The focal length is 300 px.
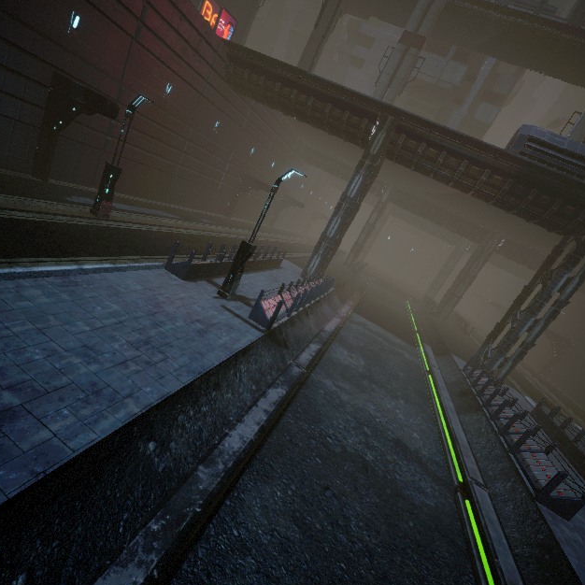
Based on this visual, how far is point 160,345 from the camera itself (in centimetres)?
766

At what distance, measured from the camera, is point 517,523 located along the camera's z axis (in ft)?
29.5

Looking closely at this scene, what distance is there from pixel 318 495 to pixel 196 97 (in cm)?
2466

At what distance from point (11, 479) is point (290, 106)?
915 inches

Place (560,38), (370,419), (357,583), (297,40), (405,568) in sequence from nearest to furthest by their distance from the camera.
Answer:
1. (357,583)
2. (405,568)
3. (370,419)
4. (560,38)
5. (297,40)

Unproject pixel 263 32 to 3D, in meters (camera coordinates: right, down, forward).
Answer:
(-5.26, -47.88, 54.81)

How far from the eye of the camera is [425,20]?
86.1 ft

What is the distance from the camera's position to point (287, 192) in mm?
43011

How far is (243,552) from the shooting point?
5.35m

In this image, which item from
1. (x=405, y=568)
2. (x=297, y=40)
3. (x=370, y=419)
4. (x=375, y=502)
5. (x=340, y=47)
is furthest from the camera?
(x=297, y=40)

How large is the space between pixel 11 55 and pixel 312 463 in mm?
19051

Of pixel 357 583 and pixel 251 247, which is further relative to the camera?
pixel 251 247

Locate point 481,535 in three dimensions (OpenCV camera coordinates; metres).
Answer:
(5.05, 6.48, 8.05)

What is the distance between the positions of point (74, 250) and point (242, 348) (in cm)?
658

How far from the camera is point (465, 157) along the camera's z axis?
17.7m

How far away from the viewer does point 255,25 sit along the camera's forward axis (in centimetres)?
5389

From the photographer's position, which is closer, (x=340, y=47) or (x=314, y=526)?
(x=314, y=526)

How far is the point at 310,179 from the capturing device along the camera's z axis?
159 ft

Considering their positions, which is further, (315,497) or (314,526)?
(315,497)

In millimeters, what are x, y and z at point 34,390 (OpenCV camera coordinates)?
(-4380, 1654, 5043)

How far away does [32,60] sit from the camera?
1270cm

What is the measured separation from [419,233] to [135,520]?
73668 millimetres

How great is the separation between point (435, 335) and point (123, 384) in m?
28.2
